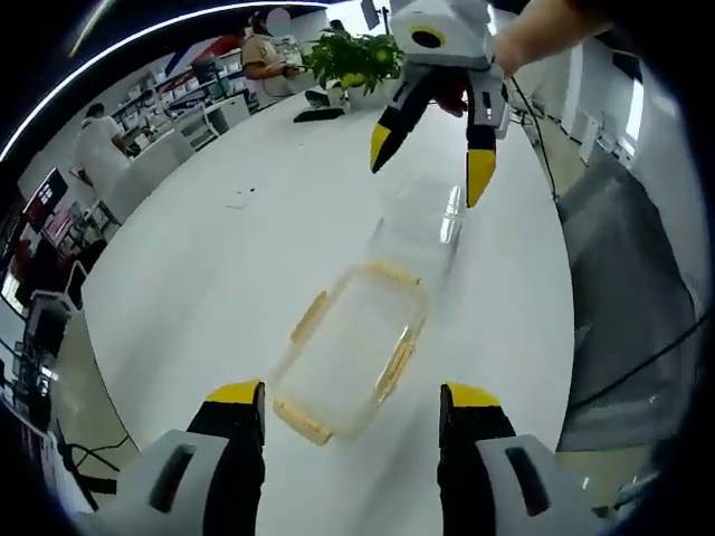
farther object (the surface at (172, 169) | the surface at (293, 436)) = The surface at (172, 169).
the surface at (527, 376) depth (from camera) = 7.2 inches.
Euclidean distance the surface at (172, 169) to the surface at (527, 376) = 46.5 inches.
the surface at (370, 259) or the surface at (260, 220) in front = The surface at (370, 259).
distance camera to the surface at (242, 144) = 24.7 inches.
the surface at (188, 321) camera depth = 10.7 inches.
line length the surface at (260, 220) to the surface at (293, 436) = 12.7 inches.
